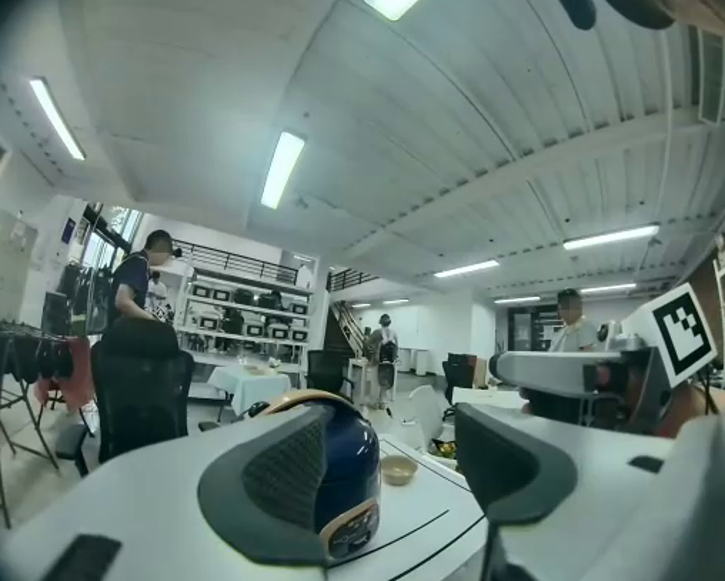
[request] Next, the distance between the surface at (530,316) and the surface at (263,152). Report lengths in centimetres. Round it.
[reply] They're about 607 centimetres apart.
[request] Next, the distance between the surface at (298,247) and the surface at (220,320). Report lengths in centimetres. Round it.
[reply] They're about 178 centimetres apart.
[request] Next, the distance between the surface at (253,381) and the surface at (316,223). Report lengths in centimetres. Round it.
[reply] They're about 239 centimetres apart.
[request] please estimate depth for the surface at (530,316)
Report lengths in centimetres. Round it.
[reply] The camera is 438 centimetres from the surface at (530,316).
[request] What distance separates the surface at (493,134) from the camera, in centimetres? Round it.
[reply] Around 136 centimetres.
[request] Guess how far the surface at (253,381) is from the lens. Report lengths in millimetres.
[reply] Around 1948 millimetres.
